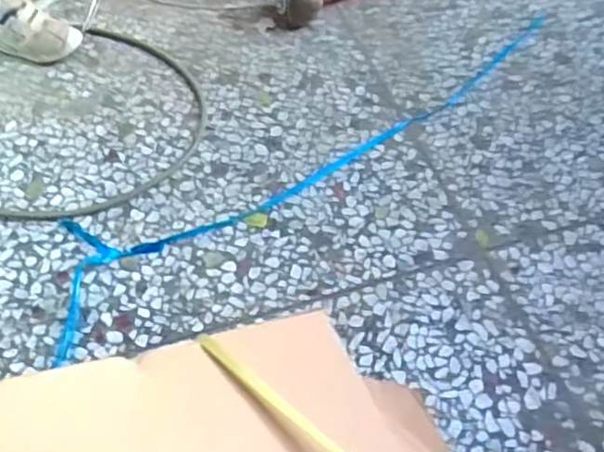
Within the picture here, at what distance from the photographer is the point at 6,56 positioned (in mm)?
1047

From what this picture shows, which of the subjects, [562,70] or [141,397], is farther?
[562,70]

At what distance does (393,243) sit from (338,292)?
0.371 feet

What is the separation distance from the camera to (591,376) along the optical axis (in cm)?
79.4

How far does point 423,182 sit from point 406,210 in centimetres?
5.7

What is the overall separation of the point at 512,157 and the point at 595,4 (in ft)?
1.410

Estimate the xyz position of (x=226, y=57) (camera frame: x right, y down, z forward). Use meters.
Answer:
(-0.125, -0.278, 1.071)

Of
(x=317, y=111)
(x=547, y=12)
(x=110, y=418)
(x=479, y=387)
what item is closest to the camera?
(x=110, y=418)

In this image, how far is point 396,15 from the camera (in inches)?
45.70

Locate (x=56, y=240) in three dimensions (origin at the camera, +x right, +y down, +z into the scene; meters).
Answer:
(-0.330, 0.019, 0.858)

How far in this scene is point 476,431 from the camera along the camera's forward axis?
74.5cm

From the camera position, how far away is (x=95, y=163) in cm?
93.1

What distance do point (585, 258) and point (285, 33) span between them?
594mm

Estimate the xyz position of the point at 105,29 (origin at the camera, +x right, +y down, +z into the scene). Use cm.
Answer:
(-33.3, -33.2, 108.7)

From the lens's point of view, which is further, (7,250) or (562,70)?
(562,70)

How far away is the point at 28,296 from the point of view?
811 mm

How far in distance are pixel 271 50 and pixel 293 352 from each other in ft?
2.170

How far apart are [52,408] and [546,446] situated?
0.550m

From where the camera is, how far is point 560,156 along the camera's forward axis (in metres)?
0.997

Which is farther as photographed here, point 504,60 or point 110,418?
point 504,60

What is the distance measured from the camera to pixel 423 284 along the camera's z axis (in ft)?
2.814

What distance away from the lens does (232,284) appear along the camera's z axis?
838mm

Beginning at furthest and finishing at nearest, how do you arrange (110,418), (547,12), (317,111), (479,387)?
1. (547,12)
2. (317,111)
3. (479,387)
4. (110,418)
